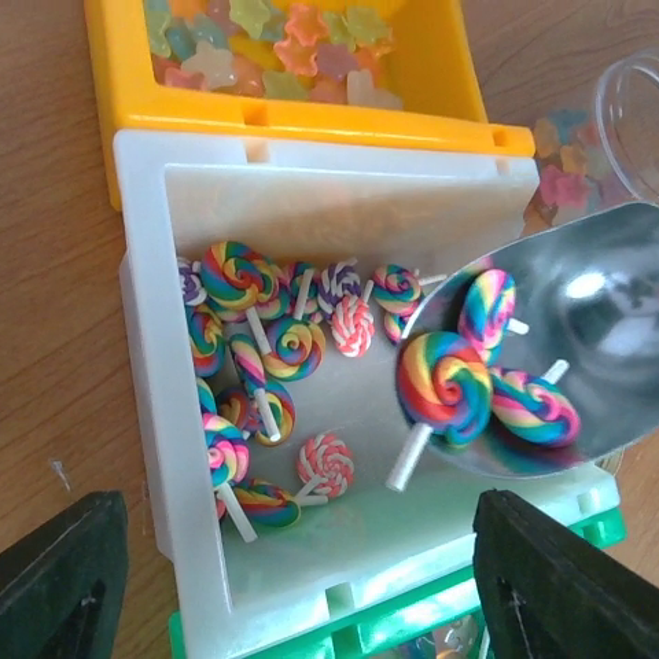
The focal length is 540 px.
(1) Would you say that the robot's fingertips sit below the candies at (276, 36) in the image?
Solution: yes
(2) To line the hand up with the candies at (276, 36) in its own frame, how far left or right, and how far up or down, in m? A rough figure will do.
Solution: left 0.01 meters / up 0.09 meters
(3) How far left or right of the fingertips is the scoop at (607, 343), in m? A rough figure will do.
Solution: right 0.09 meters
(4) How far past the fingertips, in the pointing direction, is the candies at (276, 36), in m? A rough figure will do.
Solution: approximately 0.20 meters
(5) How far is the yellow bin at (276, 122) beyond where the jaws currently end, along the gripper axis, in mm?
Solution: approximately 79 millimeters
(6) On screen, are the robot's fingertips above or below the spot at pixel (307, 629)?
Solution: above
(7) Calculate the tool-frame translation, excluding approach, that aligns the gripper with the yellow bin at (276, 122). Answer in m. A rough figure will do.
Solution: left 0.01 meters / up 0.06 meters
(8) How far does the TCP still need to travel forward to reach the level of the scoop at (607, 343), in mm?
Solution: approximately 73 millimeters
